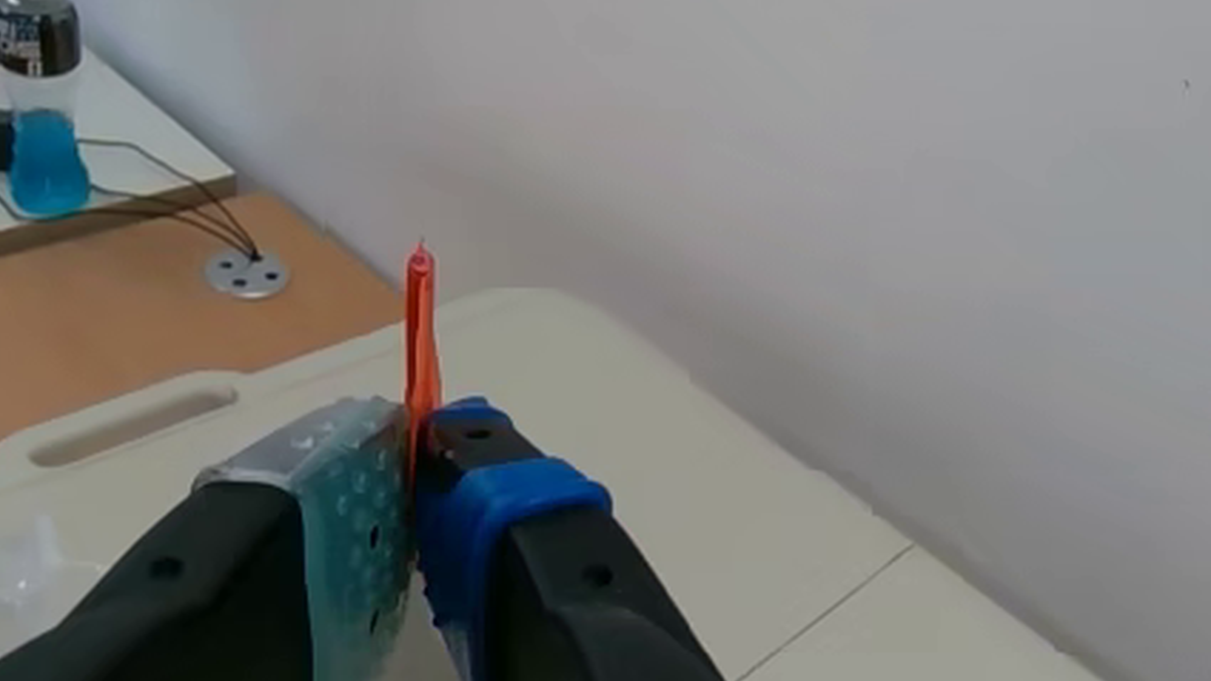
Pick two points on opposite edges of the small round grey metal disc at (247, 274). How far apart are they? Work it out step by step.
Actual size: about 7.3 cm
Edges: (206, 274), (289, 274)
Size in the image = 289 - 206 = 83 px
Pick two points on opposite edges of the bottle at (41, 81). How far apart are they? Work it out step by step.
Actual size: about 5.7 cm
Edges: (6, 84), (74, 80)
Size in the image = sqrt((74 - 6)^2 + (84 - 80)^2) = 68 px
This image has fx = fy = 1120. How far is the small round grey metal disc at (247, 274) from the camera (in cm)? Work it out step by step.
Depth = focal length * actual size / size in the image = 1120 * 7.3 / 83 = 98.5 cm
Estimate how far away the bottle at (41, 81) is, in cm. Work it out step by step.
Depth = focal length * actual size / size in the image = 1120 * 5.7 / 68 = 93.9 cm
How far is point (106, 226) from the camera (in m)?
1.03
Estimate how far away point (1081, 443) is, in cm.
62.6
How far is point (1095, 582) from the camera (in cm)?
64.9
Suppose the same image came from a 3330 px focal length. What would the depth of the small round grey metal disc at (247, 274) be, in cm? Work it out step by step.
Depth = focal length * actual size / size in the image = 3330 * 7.3 / 83 = 292.9 cm
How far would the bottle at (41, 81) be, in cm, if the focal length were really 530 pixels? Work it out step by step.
Depth = focal length * actual size / size in the image = 530 * 5.7 / 68 = 44.4 cm
